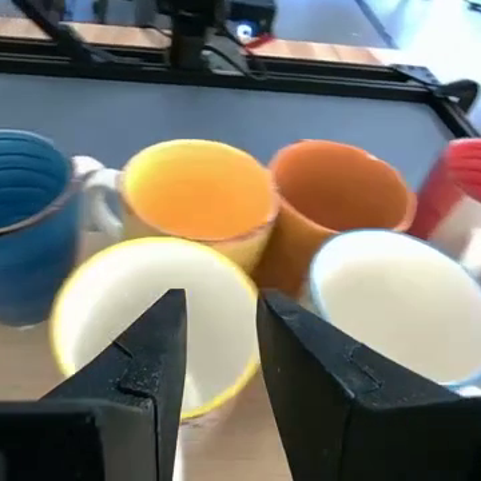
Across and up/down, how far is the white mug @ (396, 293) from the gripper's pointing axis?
91 mm to the right, 46 mm down

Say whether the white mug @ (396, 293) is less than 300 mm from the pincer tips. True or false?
True

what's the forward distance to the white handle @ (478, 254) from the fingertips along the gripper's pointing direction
131 mm

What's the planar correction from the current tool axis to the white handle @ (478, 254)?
154 mm to the right, 40 mm down

